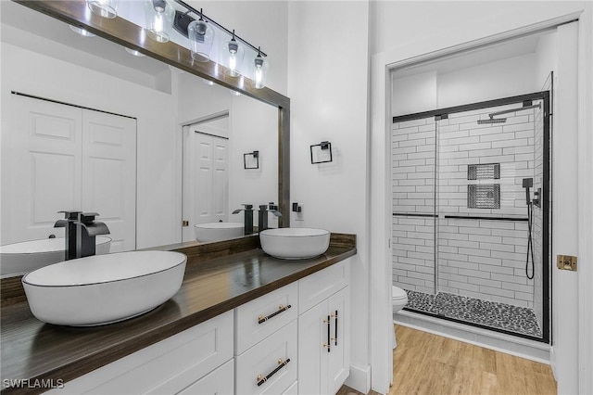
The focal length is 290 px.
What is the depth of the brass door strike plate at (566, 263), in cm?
139.3
